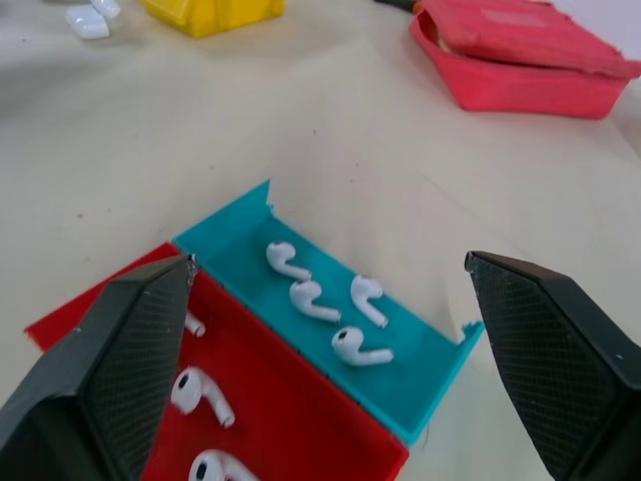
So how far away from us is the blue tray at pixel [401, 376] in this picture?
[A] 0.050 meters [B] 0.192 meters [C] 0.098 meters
[B]
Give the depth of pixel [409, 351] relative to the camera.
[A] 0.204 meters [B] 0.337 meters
[A]
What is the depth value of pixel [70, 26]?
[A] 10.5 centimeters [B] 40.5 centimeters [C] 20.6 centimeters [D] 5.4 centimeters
[B]
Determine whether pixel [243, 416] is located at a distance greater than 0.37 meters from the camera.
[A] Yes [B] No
[B]
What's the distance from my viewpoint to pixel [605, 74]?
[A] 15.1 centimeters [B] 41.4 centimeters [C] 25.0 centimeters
[B]
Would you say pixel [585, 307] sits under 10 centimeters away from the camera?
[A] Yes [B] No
[A]
